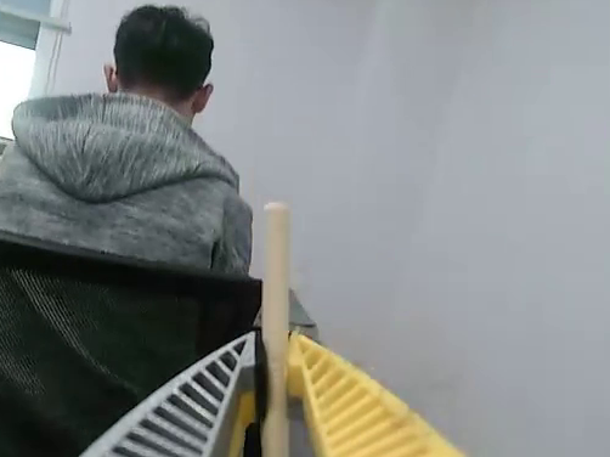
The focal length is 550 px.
Query: the depth at the point at [261, 72] in metres? Leave out the unit.
Result: 1.98
Query: how far between the point at [250, 131] and the point at [261, 72]
Report lengths in metres. Leave out the unit.
Result: 0.22
Query: Is the point at [227, 117] nearer the camera than the point at [523, 61], or is it the reverse?
Result: point at [523, 61]
Query: What distance is the point at [247, 3] from the camera at in metres? Leave out the unit.
Result: 2.00
Query: Check whether the distance from the camera to the point at [551, 384] exceeds 2 metres.
Result: no
Query: Camera distance of the point at [455, 308] in metres? Leave out the unit.
Result: 1.22
Query: the depth at the point at [250, 131] in metres? Leave out the unit.
Result: 1.97
